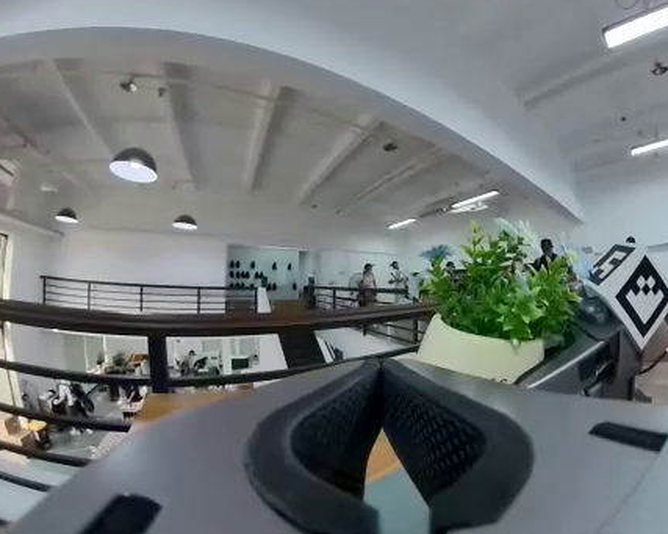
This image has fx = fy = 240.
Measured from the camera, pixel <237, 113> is 3.29 m away.
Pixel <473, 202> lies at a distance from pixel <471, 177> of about 0.59 m.
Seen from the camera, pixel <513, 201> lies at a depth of 4.28 m.
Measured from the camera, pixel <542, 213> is 3.76 m away.
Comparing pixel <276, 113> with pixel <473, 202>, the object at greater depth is pixel <473, 202>.
